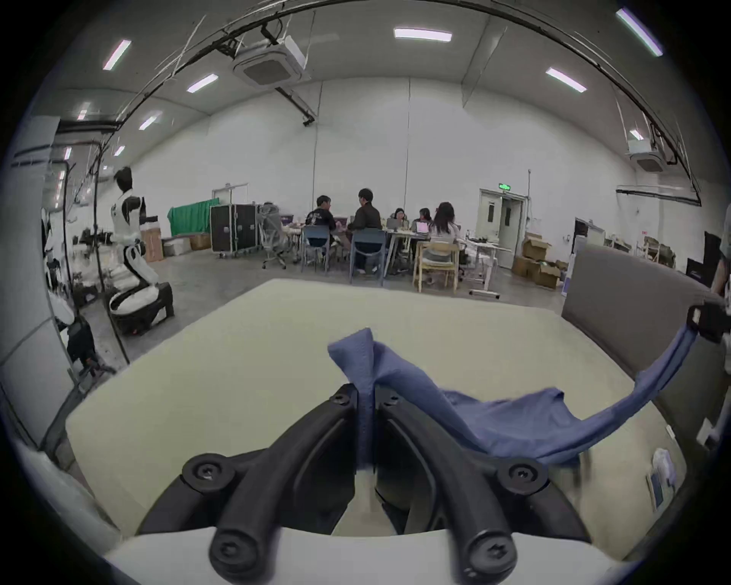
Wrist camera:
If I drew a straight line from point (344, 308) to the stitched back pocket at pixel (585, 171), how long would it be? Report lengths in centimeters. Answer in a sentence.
I can't answer that: there isn't a stitched back pocket in the photo.

Where in the image do you see any cloth, and how far from the camera (in centimeters)?
(494, 419), 39 centimeters

